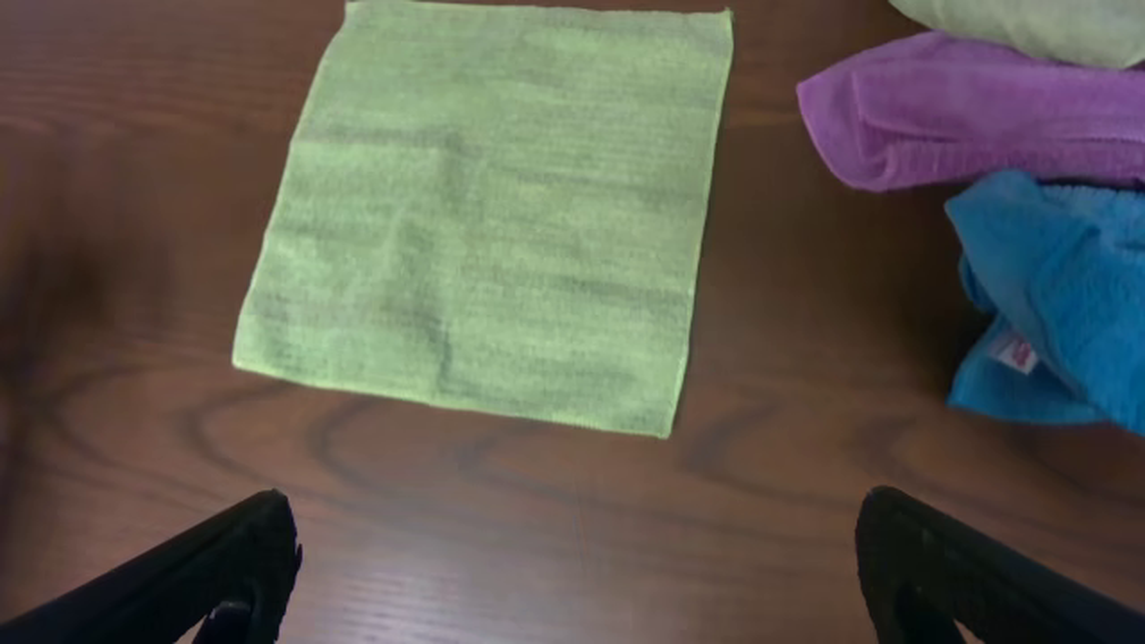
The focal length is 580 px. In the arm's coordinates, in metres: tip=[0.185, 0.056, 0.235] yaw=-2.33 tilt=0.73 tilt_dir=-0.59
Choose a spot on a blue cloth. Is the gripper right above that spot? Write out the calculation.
Blue cloth: pixel (1051, 238)
Spot straight below the gripper: (632, 503)
Offset right in the picture: about 0.198 m
Offset up in the picture: about 0.118 m
Picture right, in the arm's axes = (cos(yaw), sin(yaw)) = (cos(-2.33), sin(-2.33)) = (-0.688, -0.725)
Picture up, in the arm's axes = (-sin(yaw), cos(yaw)) = (0.725, -0.688)
Move = offset right * picture right + offset up * picture up = 0.198 * (-0.688, -0.725) + 0.118 * (0.725, -0.688) = (-0.051, -0.225) m
Goal = tip + move = (0.185, 0.056) + (-0.051, -0.225) = (0.134, -0.169) m
Length of the move = sqrt((-0.051)^2 + (-0.225)^2) = 0.231 m
Lined up (within 0.02 m)? 0.231 >= 0.02, so no
